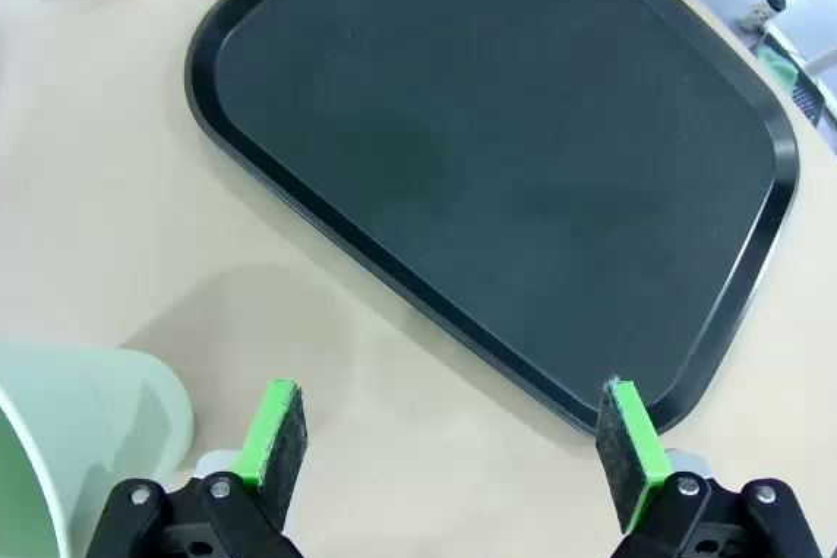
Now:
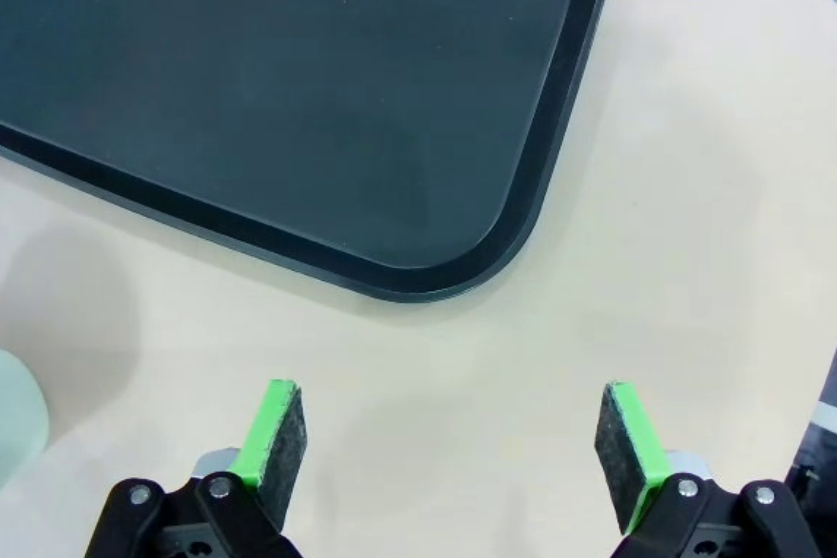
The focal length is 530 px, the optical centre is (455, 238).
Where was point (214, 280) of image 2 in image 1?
[437, 374]
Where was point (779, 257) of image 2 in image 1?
[824, 459]
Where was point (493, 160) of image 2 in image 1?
[678, 342]
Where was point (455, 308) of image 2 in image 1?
hidden
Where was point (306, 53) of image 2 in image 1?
[573, 209]
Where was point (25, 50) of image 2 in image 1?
[298, 73]
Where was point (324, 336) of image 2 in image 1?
[514, 448]
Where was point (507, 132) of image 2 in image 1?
[691, 323]
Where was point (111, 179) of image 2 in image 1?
[371, 248]
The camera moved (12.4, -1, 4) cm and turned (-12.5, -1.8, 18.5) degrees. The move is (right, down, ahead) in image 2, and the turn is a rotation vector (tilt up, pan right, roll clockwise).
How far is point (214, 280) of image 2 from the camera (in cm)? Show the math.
Match in image 1: (437, 374)
Lens distortion: too large to triangulate
Estimated depth ~ 22.9 cm
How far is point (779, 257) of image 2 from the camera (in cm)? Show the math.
Match in image 1: (824, 459)
Lens distortion: too large to triangulate
Estimated depth ~ 27.8 cm
